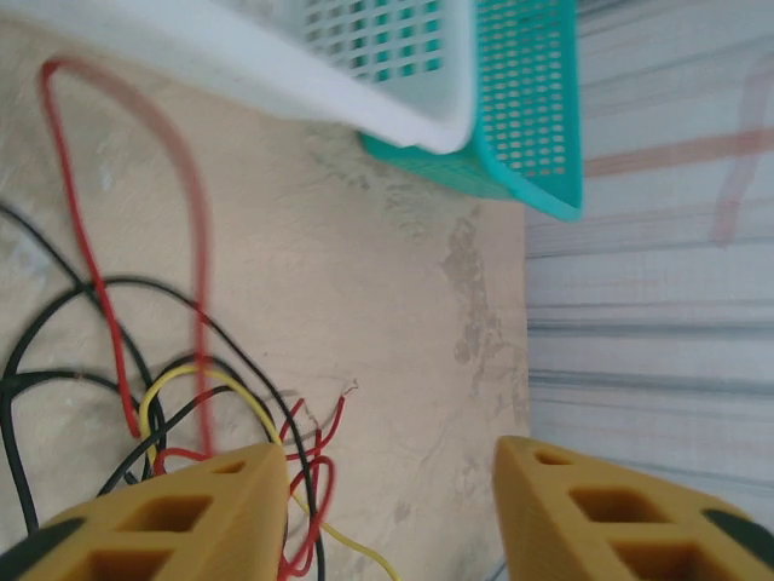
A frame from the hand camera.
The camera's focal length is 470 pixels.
If the gripper heads right from where it is now, is it moving away from the teal basket at (523, 150)?
[a] Yes [b] No
b
To bring the teal basket at (523, 150) to the white basket at (382, 67), should the robot move it toward the left or the right side of the image?
[a] right [b] left
b
If someone dragged the teal basket at (523, 150) to the white basket at (382, 67), would that drag bring the object closer to the camera or farther from it?
[a] farther [b] closer
b
